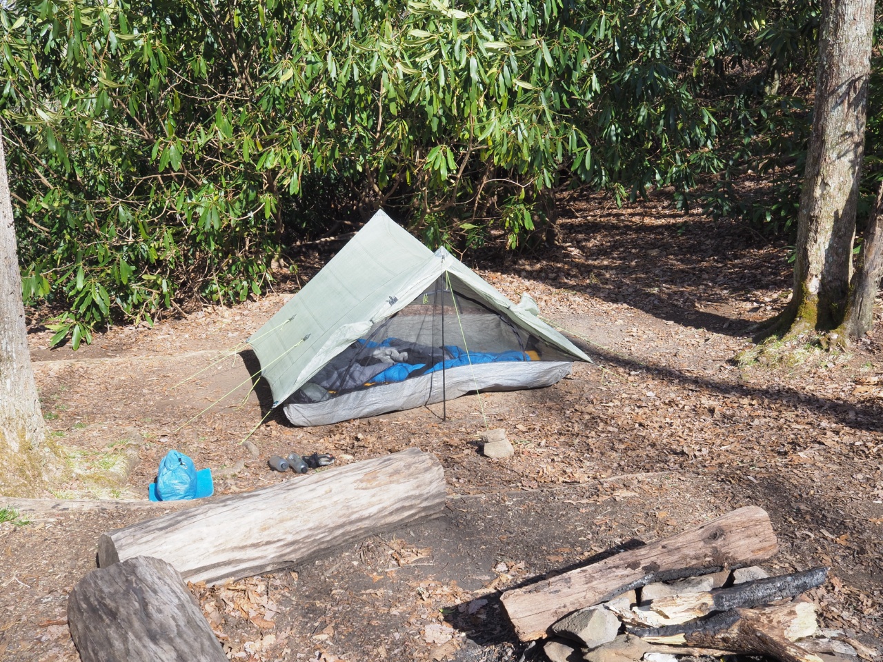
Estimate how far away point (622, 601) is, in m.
3.133
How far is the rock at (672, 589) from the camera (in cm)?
322.7
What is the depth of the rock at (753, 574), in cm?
338.9
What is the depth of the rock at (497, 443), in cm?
568.4
